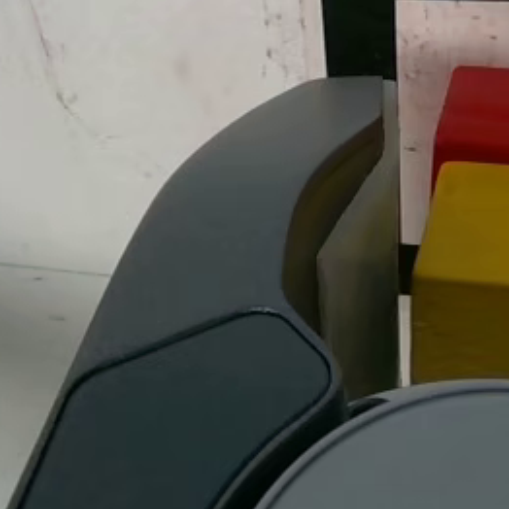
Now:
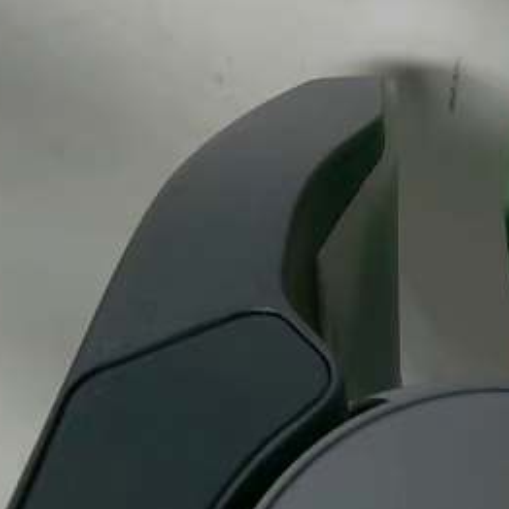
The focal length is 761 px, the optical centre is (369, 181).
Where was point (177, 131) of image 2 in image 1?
hidden
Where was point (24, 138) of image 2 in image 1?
hidden
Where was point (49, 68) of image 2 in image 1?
hidden
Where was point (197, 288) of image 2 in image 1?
on the gripper
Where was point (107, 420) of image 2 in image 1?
on the gripper
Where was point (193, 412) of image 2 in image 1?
on the gripper
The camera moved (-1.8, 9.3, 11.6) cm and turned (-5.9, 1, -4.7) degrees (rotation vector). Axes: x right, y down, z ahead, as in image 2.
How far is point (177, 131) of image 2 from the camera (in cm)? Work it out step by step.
Match in image 1: hidden, so can't triangulate
Depth by eye ≈ 17.8 cm
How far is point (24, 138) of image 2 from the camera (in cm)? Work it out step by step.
Match in image 1: hidden, so can't triangulate
Depth by eye ≈ 19.0 cm
